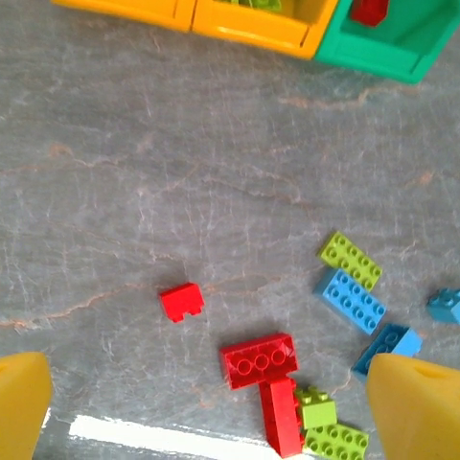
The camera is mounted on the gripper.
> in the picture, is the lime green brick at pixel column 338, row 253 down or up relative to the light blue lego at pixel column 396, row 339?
up
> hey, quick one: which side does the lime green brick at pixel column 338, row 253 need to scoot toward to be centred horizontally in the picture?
left
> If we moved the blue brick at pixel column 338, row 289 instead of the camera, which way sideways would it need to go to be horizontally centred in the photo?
left
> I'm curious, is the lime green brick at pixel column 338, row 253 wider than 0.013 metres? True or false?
True.
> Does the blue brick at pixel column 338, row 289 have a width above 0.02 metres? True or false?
True.
